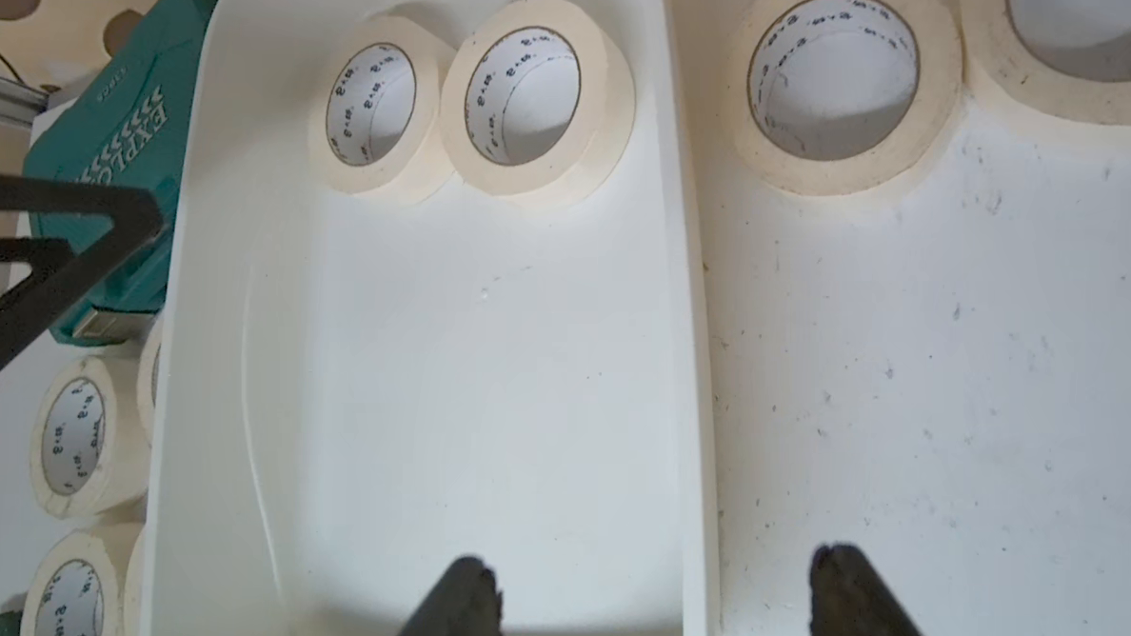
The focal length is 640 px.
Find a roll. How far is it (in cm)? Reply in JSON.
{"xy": [536, 82], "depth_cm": 41.5}
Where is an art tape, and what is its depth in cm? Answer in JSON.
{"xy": [847, 66], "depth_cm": 34.0}
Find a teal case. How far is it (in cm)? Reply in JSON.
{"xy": [117, 137], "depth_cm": 50.5}
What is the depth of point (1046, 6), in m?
0.307
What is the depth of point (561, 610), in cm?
34.3
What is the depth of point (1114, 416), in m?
0.267
